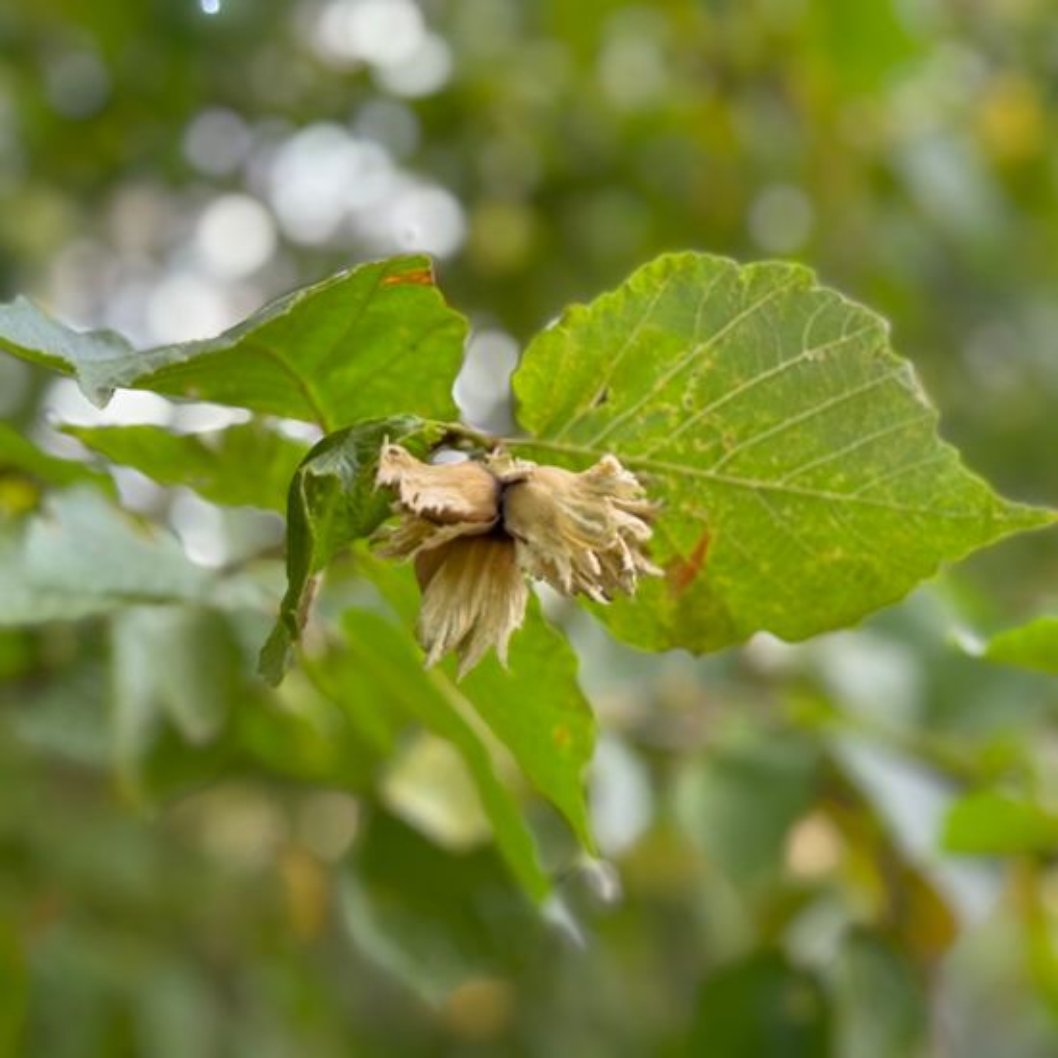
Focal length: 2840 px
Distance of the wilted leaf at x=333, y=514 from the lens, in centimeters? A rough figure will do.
47
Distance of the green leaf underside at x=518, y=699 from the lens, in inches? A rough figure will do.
21
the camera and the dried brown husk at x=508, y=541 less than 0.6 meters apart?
yes
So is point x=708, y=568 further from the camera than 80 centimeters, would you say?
no
